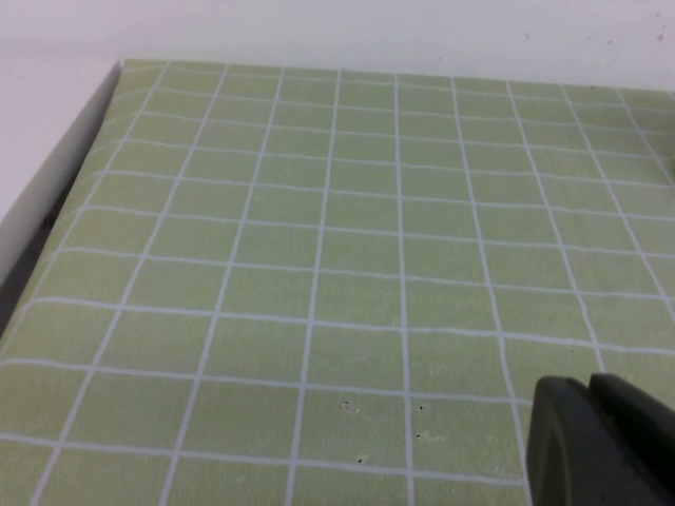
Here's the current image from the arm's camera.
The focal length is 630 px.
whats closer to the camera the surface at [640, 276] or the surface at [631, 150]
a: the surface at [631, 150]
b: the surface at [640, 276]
b
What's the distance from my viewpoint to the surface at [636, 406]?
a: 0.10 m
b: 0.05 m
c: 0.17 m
a
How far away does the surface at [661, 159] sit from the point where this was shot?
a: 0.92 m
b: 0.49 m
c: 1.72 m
b
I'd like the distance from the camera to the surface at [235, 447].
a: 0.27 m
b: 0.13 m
a
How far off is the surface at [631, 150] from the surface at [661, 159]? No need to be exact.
0.02 m
